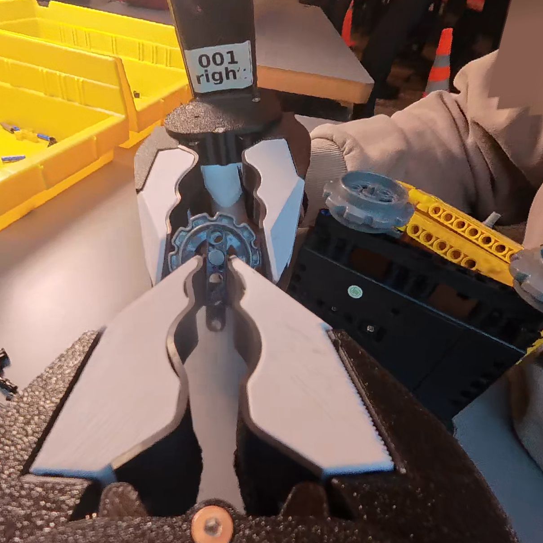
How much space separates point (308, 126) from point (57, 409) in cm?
61.2

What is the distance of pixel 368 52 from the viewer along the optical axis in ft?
4.369

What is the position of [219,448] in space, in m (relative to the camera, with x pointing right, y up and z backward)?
(-0.030, -0.099, -0.193)

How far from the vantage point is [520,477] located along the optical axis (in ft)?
0.730

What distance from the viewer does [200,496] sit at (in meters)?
0.172

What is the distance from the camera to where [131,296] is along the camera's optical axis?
0.865 feet

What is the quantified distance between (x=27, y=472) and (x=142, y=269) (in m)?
0.247

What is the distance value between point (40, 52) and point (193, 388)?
0.400 meters

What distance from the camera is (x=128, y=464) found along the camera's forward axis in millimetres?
59

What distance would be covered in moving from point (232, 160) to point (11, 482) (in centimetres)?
20.3

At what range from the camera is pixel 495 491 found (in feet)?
0.695

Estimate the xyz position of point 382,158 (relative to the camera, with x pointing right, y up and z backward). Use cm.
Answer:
(8.8, 9.2, -32.8)

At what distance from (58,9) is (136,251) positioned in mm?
504

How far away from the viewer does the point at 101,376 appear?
0.076 m

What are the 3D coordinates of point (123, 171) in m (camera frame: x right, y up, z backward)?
(-0.173, 0.113, -0.404)

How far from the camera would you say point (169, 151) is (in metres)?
0.209

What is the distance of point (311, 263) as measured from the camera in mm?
190
